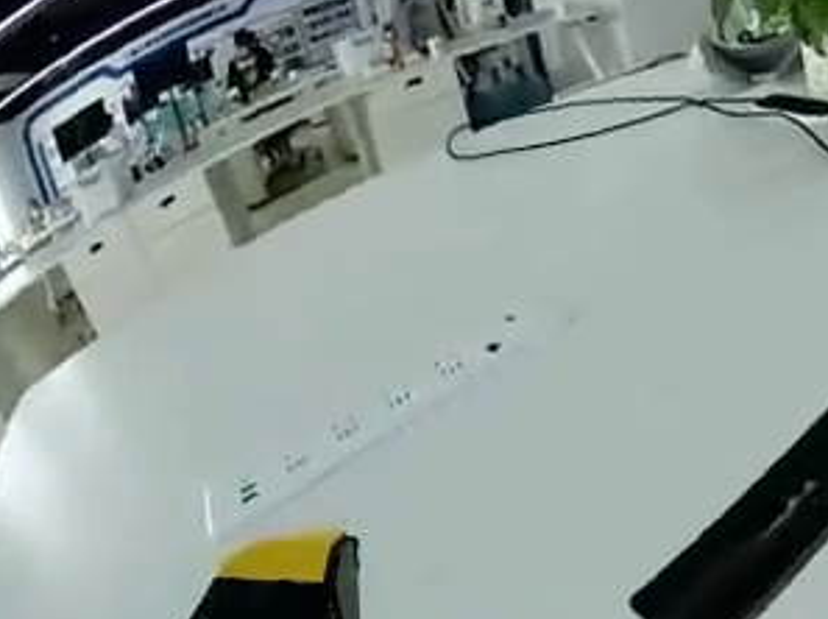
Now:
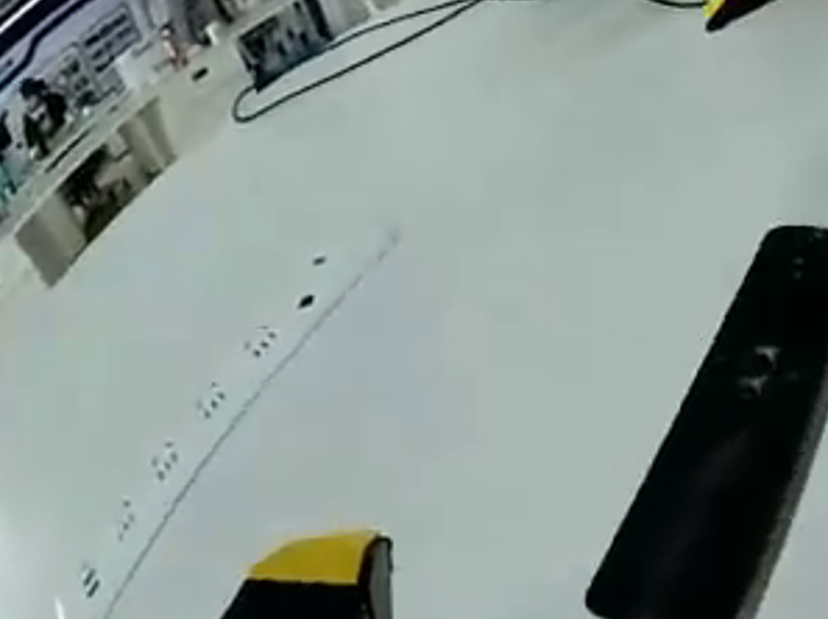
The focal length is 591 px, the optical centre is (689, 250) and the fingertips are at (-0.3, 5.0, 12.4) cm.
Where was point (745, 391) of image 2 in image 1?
[782, 505]
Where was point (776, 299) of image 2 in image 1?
[827, 447]
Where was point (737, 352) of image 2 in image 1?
[787, 476]
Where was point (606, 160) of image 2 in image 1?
[753, 295]
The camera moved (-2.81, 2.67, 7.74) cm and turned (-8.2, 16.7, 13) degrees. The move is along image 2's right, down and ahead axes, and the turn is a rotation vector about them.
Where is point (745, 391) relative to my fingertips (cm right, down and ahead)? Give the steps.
Match in image 1: (782, 505)
Lens distortion: too large to triangulate
Depth by eye ≈ 17.7 cm
Right of the camera = (x − centre x) × depth / focal length = (745 − 689) × 17.7 / 591 = 1.7 cm
Down from the camera = (y − centre y) × depth / focal length = (391 − 250) × 17.7 / 591 = 4.2 cm
From the fingertips = (right, down, depth) − fingertips = (1.7, 4.2, 17.7) − (-0.3, 5.0, 12.4) = (2.0, -0.8, 5.3) cm
Between the fingers? no
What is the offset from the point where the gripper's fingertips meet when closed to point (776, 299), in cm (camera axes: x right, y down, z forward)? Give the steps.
Match in image 1: (827, 447)
Lens distortion: too large to triangulate
Depth by eye ≈ 20.3 cm
Right of the camera = (x − centre x) × depth / focal length = (776 − 689) × 20.3 / 591 = 3.0 cm
Down from the camera = (y − centre y) × depth / focal length = (299 − 250) × 20.3 / 591 = 1.7 cm
From the fingertips = (right, down, depth) − fingertips = (3.0, 1.7, 20.3) − (-0.3, 5.0, 12.4) = (3.3, -3.3, 7.9) cm
Between the fingers? no
